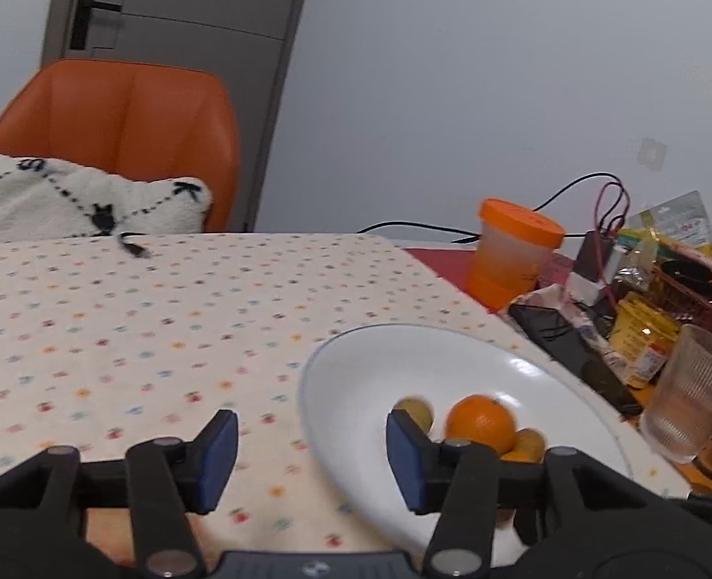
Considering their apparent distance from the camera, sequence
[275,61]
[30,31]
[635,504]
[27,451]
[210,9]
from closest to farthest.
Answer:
[635,504] → [27,451] → [30,31] → [210,9] → [275,61]

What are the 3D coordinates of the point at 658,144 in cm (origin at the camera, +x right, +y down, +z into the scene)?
(56.7, -27.0, 74.6)

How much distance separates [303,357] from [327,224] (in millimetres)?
1248

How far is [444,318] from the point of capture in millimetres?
468

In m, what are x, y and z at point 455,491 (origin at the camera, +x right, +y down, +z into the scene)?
(0.019, 0.038, 0.085)

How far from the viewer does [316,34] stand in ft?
5.064

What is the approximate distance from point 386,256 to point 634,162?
577 mm

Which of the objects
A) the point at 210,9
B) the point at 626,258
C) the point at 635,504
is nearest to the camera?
the point at 635,504

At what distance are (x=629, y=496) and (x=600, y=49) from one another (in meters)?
1.010

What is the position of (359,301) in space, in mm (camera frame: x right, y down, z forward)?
(4, 11, 450)

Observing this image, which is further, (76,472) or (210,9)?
(210,9)

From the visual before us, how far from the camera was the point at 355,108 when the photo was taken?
1415 millimetres

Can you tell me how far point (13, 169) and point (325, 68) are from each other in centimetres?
114.0

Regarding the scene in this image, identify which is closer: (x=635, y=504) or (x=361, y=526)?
(x=635, y=504)

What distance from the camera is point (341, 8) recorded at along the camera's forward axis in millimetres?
1427

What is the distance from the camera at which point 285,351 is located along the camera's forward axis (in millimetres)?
343

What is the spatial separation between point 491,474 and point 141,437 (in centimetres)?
20.1

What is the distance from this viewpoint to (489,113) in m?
1.049

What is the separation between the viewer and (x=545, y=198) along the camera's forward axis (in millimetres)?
960

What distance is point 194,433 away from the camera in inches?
9.65

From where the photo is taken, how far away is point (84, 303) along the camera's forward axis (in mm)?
323

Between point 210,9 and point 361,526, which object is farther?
point 210,9

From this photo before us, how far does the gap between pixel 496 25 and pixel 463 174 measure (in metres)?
0.382
